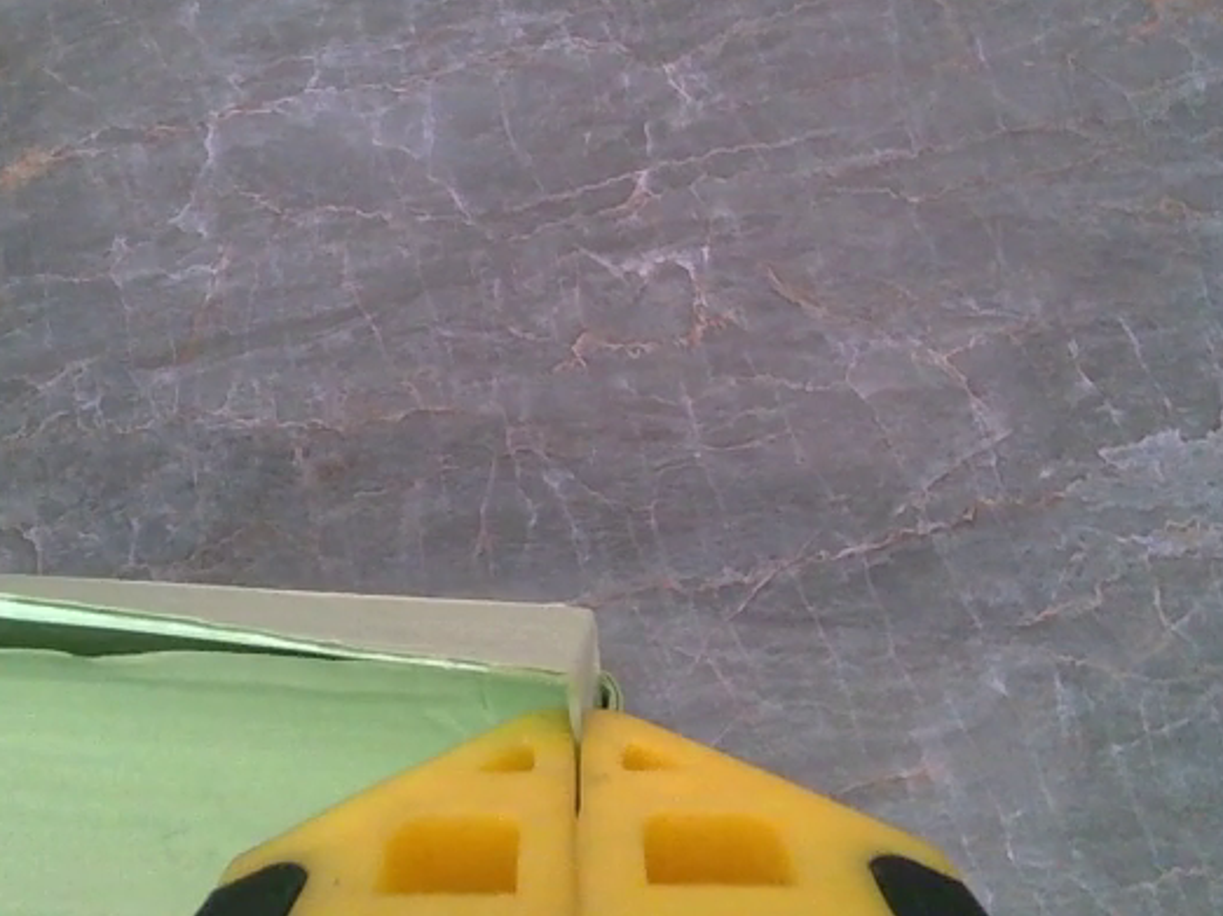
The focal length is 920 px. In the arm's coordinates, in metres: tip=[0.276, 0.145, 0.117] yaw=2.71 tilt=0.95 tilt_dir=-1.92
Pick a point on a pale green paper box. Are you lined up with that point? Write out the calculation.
Pale green paper box: pixel (57, 753)
Spot straight below the gripper: (638, 829)
Error right in the image ~ -0.071 m
Error up in the image ~ 0.004 m
Image right, in the arm's axes = (cos(yaw), sin(yaw)) = (cos(2.71), sin(2.71)) = (-0.908, 0.418)
Image up, in the arm's axes = (-sin(yaw), cos(yaw)) = (-0.418, -0.908)
Move = error right * image right + error up * image up = -0.071 * (-0.908, 0.418) + 0.004 * (-0.418, -0.908) = (0.063, -0.033) m
New position = tip + move = (0.276, 0.145) + (0.063, -0.033) = (0.339, 0.112) m
Distance to move = sqrt(0.063**2 + (-0.033)**2) = 0.071 m
Lined up (within 0.02 m)? 0.071 >= 0.02, so no
